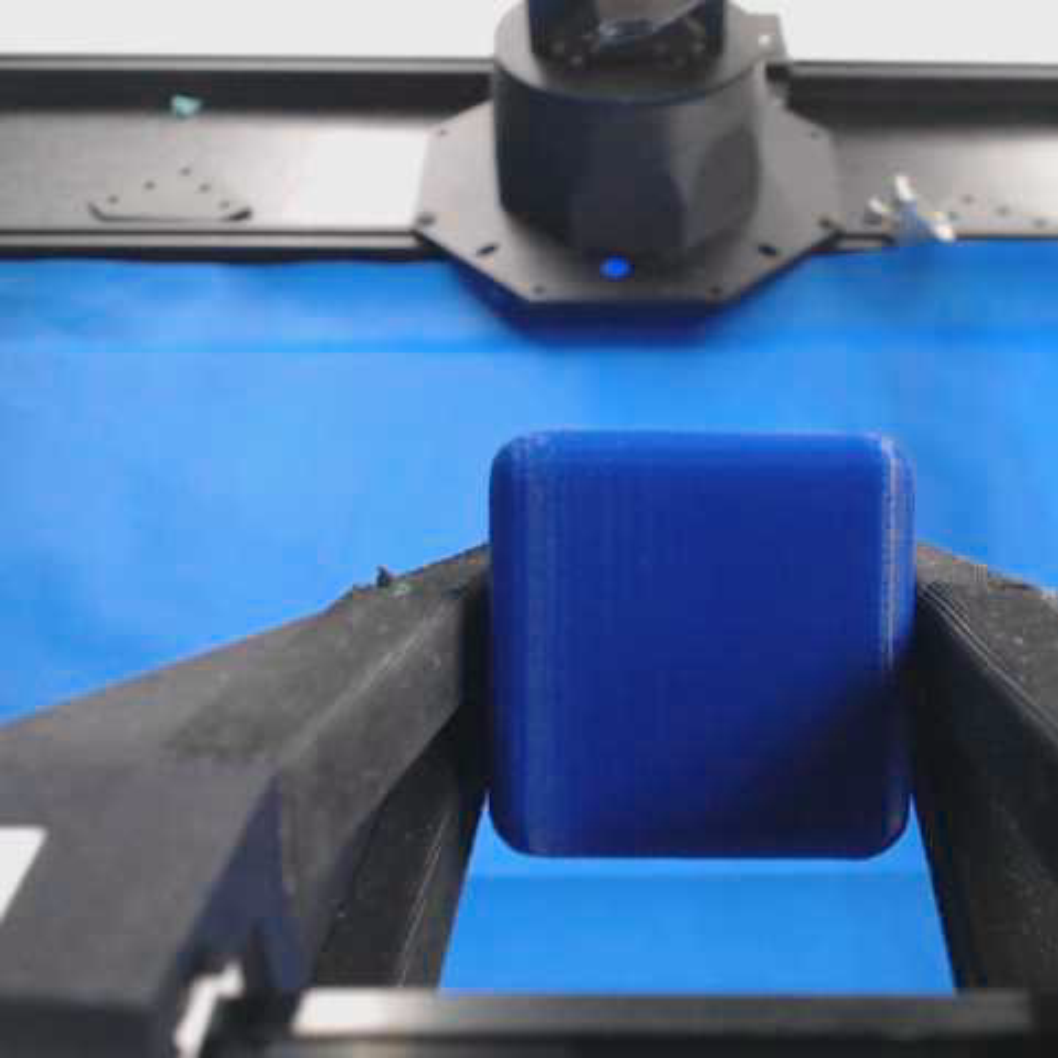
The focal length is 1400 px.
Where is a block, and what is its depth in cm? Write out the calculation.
Position in the image: (699, 640)
Endpoints: (703, 435), (703, 858)
Span in pixels = 858 − 435 = 423 px
Actual span ≈ 3.5 cm
Distance from the camera = focal length × actual span / span in pixels = 1400 × 3.5 / 423 = 11.6 cm
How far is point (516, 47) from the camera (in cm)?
60.1
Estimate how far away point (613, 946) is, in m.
0.42
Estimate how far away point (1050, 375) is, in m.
0.61
